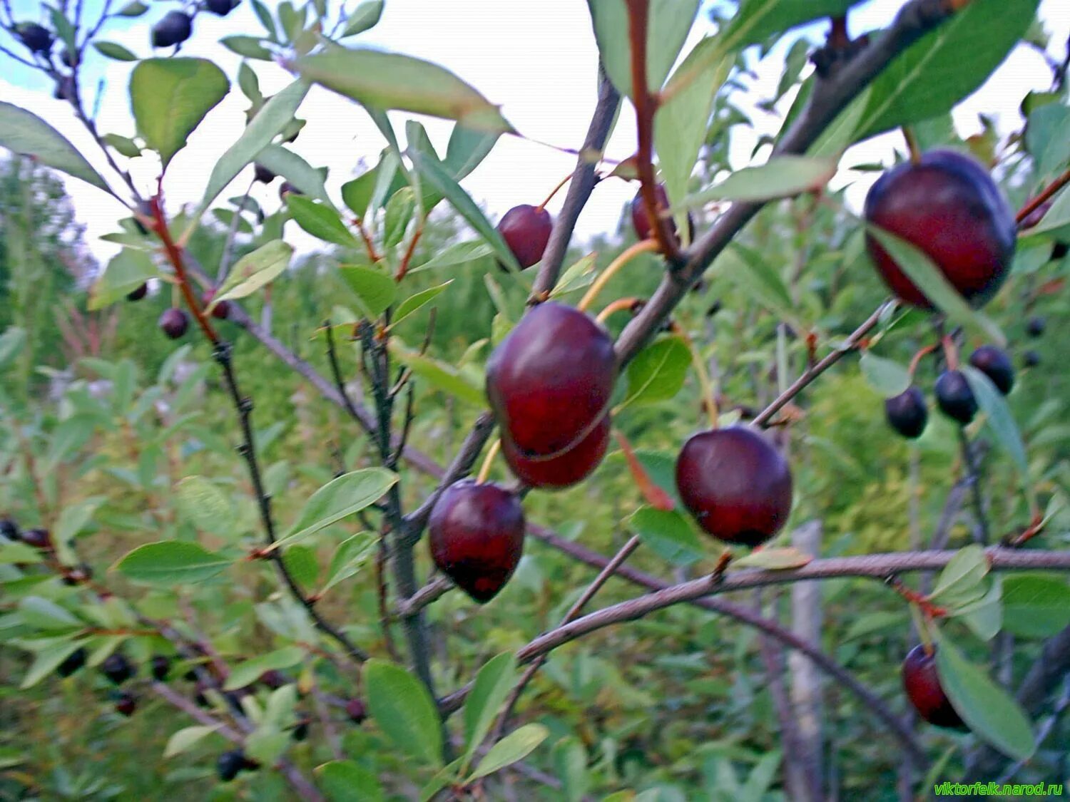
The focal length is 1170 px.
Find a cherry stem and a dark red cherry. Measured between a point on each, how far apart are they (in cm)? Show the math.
Cherry stem: at (700, 376), depth ≈ 18.1 cm
Dark red cherry: at (551, 380), depth ≈ 15.2 cm
Difference in the image plane ≈ 2.4 cm
Depth difference = 18.1 - 15.2 = 2.9 cm
Total distance = √(difference in the image plane² + depth difference²) = √(2.4² + 2.9²) = 3.8 cm
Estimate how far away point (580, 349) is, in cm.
15.3
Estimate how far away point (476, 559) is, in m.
0.194
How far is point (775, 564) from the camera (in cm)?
19.9
